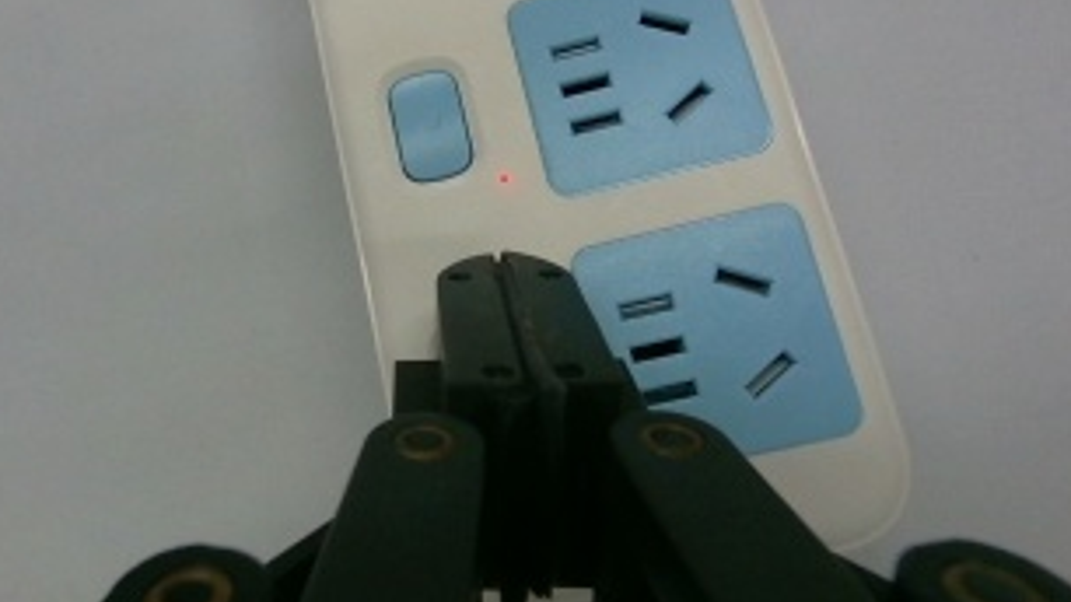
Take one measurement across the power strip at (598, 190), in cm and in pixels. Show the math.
Real size ≈ 6.8 cm
Edges: (360, 238), (806, 149)
Size in the image = √((806 − 360)² + (238 − 149)²) = 455 px
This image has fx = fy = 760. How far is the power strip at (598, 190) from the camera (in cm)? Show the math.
Depth = focal length × real size ÷ size in the image = 760 × 6.8 ÷ 455 = 11.4 cm
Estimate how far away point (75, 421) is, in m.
0.150
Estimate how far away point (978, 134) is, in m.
0.139
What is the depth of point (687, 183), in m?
0.113
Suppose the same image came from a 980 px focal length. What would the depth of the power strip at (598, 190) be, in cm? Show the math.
Depth = focal length × real size ÷ size in the image = 980 × 6.8 ÷ 455 = 14.6 cm
